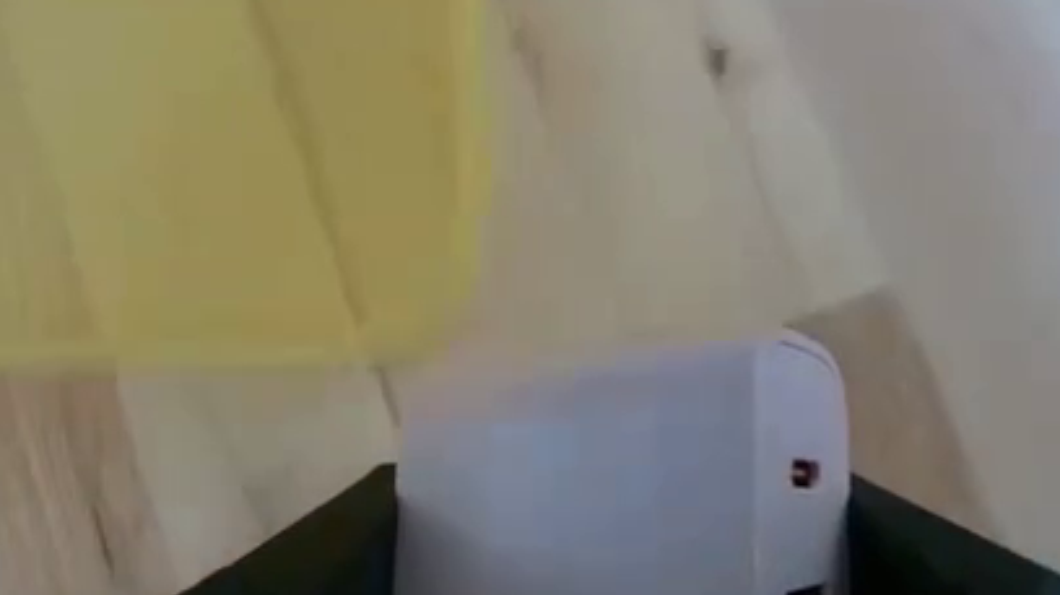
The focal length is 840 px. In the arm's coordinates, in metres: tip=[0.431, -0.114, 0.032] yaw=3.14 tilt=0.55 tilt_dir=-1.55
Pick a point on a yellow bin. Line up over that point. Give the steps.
Yellow bin: pixel (97, 141)
Spot straight below the gripper: (616, 505)
Gap right in the picture ≈ -0.090 m
Gap up in the picture ≈ 0.066 m
Picture right, in the arm's axes = (cos(yaw), sin(yaw)) = (cos(3.14), sin(3.14)) = (-1.000, 0.002)
Picture up, in the arm's axes = (-sin(yaw), cos(yaw)) = (-0.002, -1.000)
Move = gap right · picture right + gap up · picture up = -0.090 · (-1.000, 0.002) + 0.066 · (-0.002, -1.000) = (0.090, -0.066) m
New position = tip + move = (0.431, -0.114) + (0.090, -0.066) = (0.521, -0.180) m
Length of the move = √(0.090² + (-0.066)²) = 0.112 m
Lined up to begin with (within 0.02 m)? 0.112 ≥ 0.02, so no
